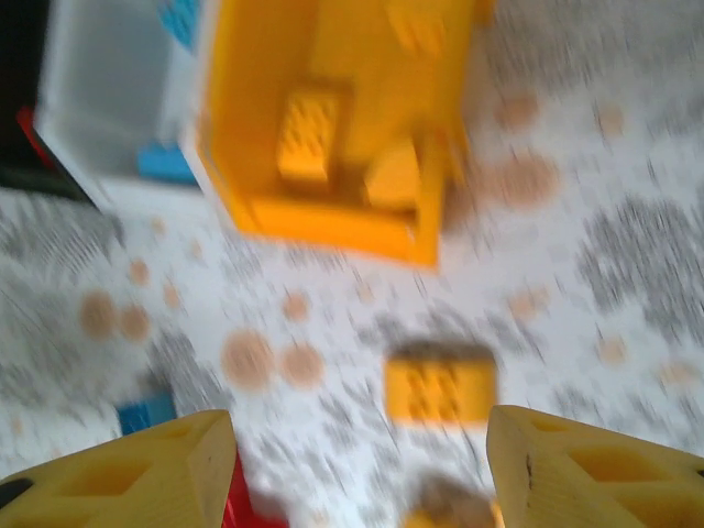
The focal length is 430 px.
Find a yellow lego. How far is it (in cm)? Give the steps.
Position in the image: (429, 391)
Edges: (386, 392), (495, 392)
Size in pixels = 495 − 386 = 109 px
True size ≈ 5.9 cm
Depth = focal length × true size / size in pixels = 430 × 5.9 / 109 = 23.3 cm
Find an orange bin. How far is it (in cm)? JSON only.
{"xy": [333, 140], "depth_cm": 25.1}
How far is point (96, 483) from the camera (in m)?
0.07
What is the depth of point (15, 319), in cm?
38.1
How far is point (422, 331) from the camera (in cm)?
25.0
